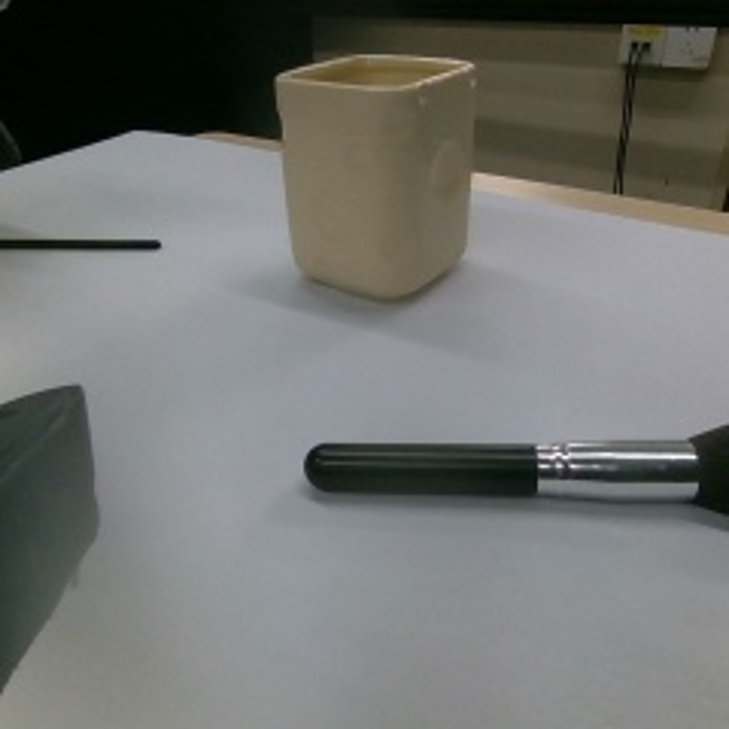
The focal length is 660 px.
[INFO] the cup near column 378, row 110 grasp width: 94 mm.
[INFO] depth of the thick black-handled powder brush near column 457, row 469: 222 mm.
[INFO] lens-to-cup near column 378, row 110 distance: 291 mm.
